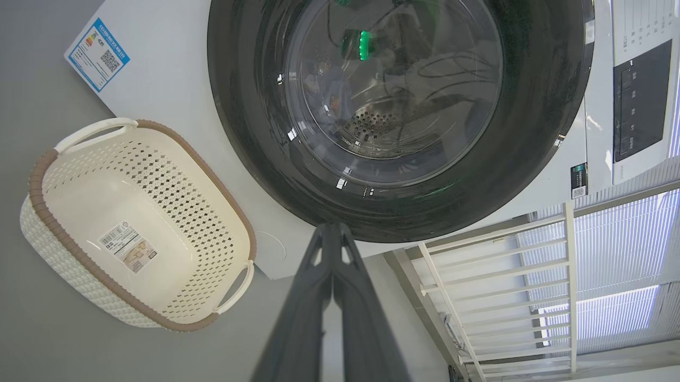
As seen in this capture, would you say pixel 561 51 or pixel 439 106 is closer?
pixel 561 51

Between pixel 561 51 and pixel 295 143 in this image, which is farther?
pixel 295 143

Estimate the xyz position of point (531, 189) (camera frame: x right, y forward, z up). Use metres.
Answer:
(0.291, 0.383, -0.006)

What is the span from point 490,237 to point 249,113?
4.493 ft

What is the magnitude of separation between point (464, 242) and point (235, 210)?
129.5 centimetres

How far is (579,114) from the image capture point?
0.312m

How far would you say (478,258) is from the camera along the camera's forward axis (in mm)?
1384

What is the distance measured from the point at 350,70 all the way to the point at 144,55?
291 millimetres

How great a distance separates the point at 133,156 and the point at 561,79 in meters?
0.580

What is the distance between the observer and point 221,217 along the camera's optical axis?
1.504 ft

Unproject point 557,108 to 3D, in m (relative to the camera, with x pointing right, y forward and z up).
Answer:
(0.247, 0.282, 0.088)

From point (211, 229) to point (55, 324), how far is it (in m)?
0.229

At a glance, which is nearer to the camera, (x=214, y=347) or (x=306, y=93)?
(x=306, y=93)

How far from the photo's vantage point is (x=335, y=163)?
0.401 metres

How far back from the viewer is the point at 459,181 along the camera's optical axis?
364 millimetres

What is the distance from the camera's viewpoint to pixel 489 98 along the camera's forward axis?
31.5cm

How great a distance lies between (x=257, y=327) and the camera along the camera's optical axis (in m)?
0.552

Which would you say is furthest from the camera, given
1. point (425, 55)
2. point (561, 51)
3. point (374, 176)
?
point (374, 176)

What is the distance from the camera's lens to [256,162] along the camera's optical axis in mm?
377

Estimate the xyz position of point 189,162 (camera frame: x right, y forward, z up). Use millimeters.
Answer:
(-245, 418, 38)

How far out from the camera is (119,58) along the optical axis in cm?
35.7

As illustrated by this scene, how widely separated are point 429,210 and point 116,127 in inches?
17.56

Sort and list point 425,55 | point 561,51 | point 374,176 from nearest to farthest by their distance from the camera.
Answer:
point 561,51
point 425,55
point 374,176
